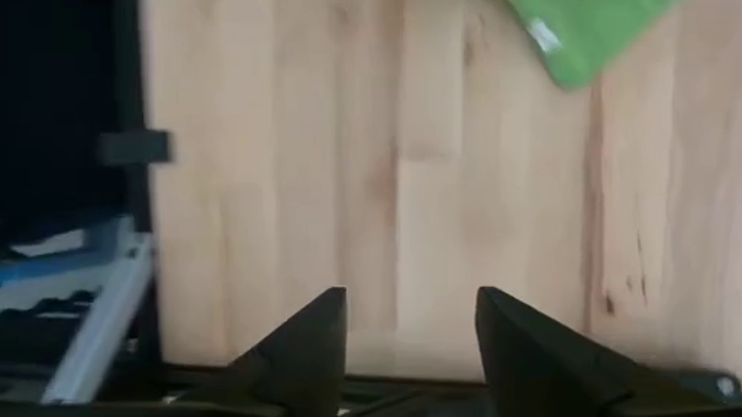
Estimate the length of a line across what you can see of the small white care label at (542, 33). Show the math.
True size ≈ 2.6 cm
Opposite edges: (532, 20), (555, 50)
Size in pixels = √((555 − 532)² + (50 − 20)²) = 38 px
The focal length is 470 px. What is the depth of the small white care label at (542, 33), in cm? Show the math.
Distance from the camera = focal length × true size / size in pixels = 470 × 2.6 / 38 = 32.2 cm
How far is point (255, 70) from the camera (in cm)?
35.3
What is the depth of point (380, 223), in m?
0.356
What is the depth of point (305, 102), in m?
0.351
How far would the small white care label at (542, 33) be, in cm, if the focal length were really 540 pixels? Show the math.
Distance from the camera = focal length × true size / size in pixels = 540 × 2.6 / 38 = 36.9 cm
